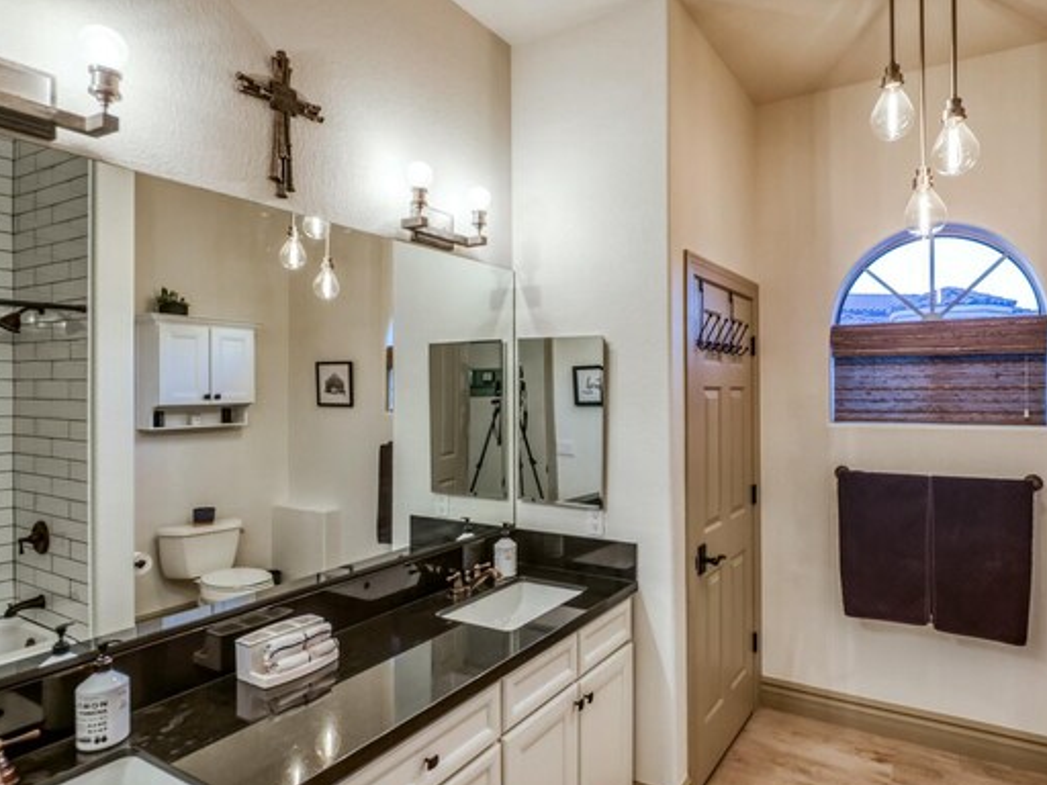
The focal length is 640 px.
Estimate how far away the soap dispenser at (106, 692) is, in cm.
129.2
